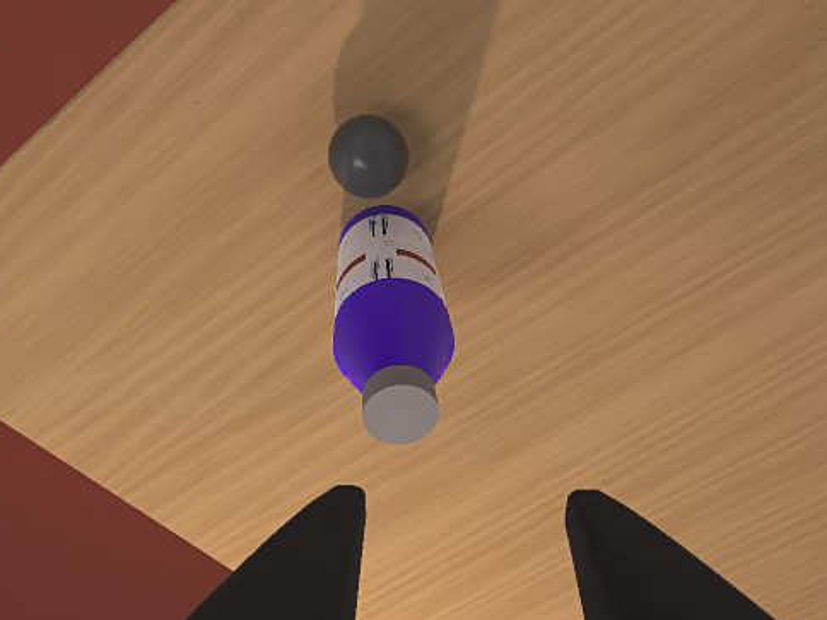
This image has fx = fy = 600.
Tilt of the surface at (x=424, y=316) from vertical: 25 deg
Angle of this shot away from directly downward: 30 deg
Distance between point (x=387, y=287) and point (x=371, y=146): 8 centimeters
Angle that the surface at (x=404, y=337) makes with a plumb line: 25 deg
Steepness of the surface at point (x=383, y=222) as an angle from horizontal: 90 deg
